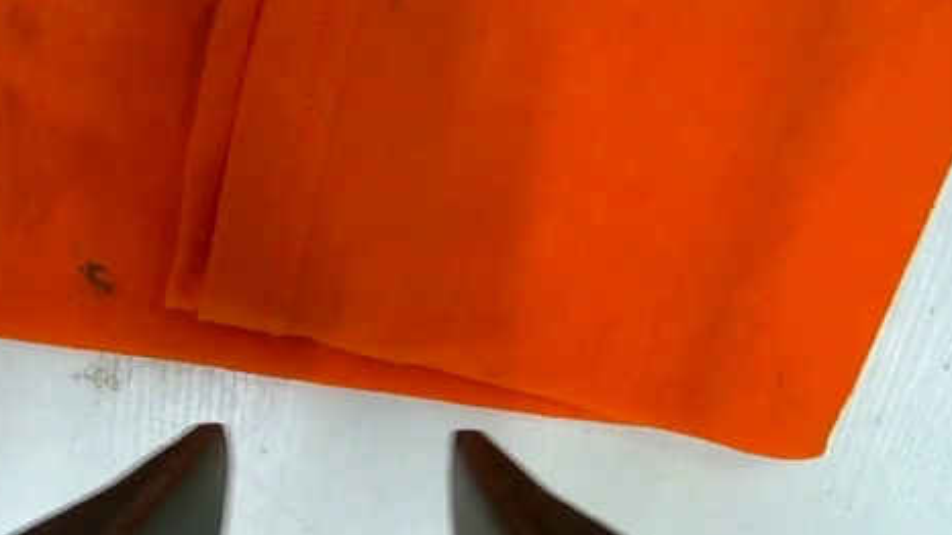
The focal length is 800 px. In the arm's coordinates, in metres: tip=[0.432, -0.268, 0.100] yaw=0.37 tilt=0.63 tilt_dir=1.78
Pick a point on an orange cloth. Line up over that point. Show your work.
Orange cloth: at (579, 133)
Spot straight below the gripper: (321, 360)
Error right in the picture ≈ 0.060 m
Error up in the picture ≈ 0.056 m
Picture right, in the arm's axes = (cos(yaw), sin(yaw)) = (cos(0.37), sin(0.37)) = (0.932, 0.362)
Picture up, in the arm's axes = (-sin(yaw), cos(yaw)) = (-0.362, 0.932)
Move = error right × picture right + error up × picture up = 0.060 × (0.932, 0.362) + 0.056 × (-0.362, 0.932) = (0.036, 0.074) m
Goal = tip + move = (0.432, -0.268) + (0.036, 0.074) = (0.468, -0.194) m
Length of the move = √(0.036² + 0.074²) = 0.082 m
Lined up before the move (within 0.02 m)? 0.082 ≥ 0.02, so no
